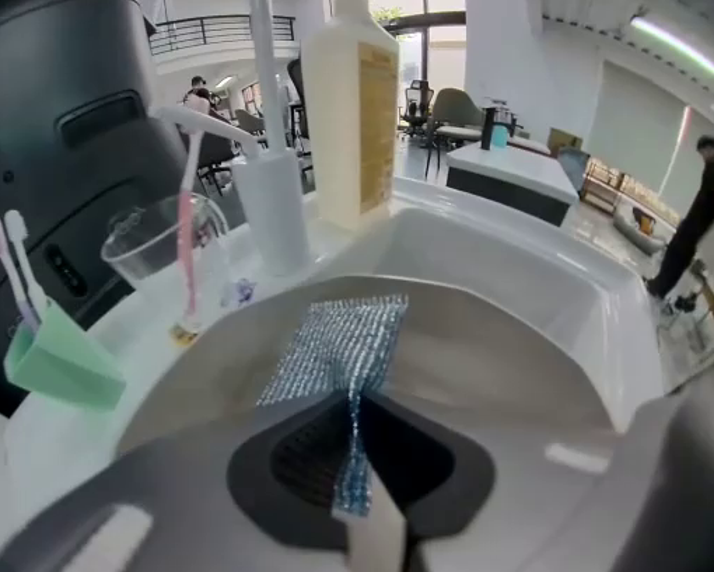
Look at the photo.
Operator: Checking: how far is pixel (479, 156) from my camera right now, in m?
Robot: about 0.606 m
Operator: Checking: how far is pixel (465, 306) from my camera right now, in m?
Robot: about 0.188 m
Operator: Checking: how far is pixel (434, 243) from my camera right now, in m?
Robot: about 0.300 m
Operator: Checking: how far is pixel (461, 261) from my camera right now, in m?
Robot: about 0.285 m
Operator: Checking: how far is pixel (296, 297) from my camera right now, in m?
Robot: about 0.193 m
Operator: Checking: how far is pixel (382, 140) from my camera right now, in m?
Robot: about 0.208 m
